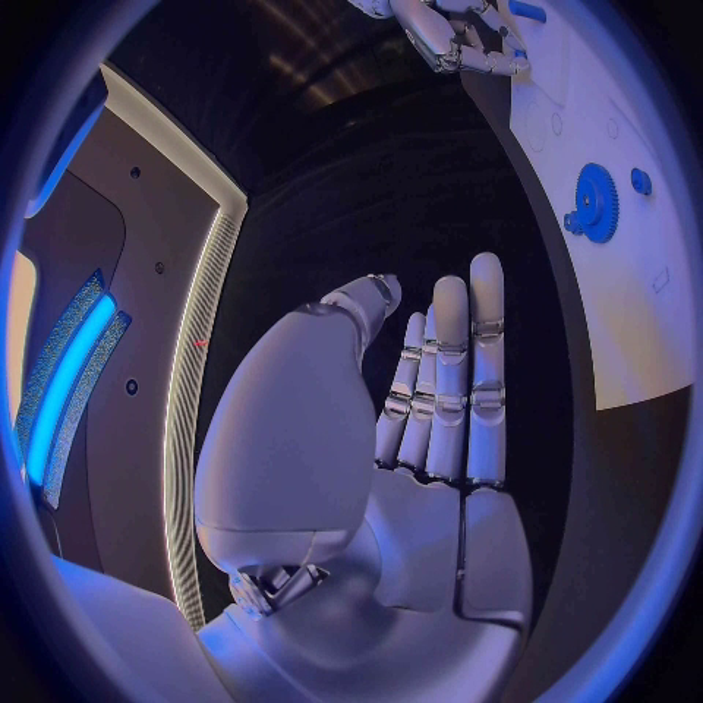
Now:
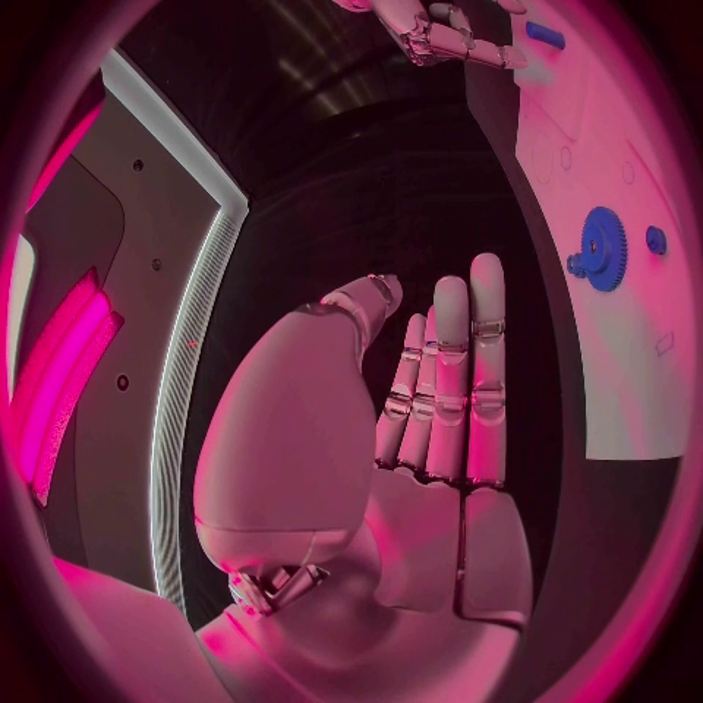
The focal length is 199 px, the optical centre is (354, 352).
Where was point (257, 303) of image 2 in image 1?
[261, 297]
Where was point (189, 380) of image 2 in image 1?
[198, 378]
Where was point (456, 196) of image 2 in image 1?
[454, 176]
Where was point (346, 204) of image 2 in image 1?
[345, 192]
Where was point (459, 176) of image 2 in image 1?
[456, 156]
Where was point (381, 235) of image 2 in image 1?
[382, 219]
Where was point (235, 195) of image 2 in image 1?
[233, 193]
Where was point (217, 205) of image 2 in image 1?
[216, 205]
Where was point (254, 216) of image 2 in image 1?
[253, 212]
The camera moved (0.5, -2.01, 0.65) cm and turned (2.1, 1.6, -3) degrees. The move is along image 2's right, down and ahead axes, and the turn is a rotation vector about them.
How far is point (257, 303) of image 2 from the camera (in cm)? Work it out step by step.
Same point in image 1: (261, 297)
Lens distortion: too large to triangulate
Depth: about 104.9 cm
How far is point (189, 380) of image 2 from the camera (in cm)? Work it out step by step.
Same point in image 1: (198, 378)
Lens distortion: too large to triangulate
Depth: about 113.5 cm
